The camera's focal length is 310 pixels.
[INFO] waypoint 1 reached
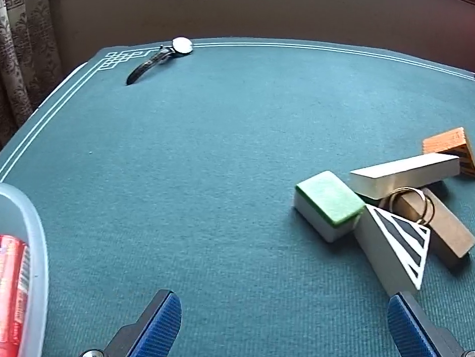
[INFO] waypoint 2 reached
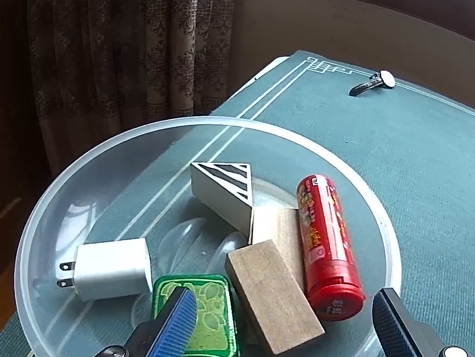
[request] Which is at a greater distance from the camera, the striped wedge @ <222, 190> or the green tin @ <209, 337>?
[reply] the striped wedge
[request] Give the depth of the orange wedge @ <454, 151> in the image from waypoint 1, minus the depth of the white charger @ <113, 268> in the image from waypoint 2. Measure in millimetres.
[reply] 93 mm
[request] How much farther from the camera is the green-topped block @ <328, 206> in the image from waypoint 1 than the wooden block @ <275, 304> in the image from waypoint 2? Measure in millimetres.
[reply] 42 mm
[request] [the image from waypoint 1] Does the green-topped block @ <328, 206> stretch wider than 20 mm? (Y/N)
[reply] Y
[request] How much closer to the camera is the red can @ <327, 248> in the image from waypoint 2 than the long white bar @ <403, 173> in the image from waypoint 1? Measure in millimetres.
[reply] 37 mm
